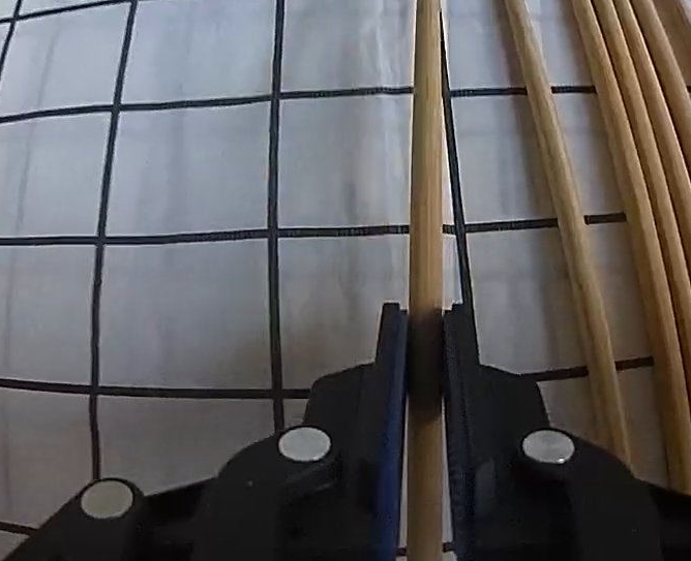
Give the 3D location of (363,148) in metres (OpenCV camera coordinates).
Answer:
(0.005, -0.035, 0.164)

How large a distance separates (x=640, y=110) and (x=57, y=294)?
0.168 m

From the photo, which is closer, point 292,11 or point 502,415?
point 502,415

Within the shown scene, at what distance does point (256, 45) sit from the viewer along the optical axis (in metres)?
0.173

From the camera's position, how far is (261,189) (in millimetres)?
162

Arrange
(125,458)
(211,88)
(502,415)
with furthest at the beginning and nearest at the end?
(211,88), (125,458), (502,415)

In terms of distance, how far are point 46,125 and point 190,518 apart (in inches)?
5.42

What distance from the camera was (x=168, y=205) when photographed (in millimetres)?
162

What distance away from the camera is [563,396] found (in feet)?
0.485

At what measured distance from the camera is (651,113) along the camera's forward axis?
160 mm

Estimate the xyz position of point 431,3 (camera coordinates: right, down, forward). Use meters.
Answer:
(0.022, -0.072, 0.152)

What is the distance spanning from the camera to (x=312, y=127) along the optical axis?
166mm

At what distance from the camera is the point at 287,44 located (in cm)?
17.3

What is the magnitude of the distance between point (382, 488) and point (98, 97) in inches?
5.70

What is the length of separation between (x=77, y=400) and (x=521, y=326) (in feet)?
0.373

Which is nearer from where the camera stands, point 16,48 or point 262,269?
point 262,269

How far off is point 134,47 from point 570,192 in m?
0.133

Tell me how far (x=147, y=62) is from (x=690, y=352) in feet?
0.561

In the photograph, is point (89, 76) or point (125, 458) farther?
point (89, 76)

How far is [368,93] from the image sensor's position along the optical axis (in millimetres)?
168

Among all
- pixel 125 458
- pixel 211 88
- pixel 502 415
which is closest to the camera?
pixel 502 415

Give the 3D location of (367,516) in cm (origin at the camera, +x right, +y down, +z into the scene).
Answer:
(0.2, 2.9, 7.4)

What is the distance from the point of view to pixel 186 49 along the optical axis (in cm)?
17.4
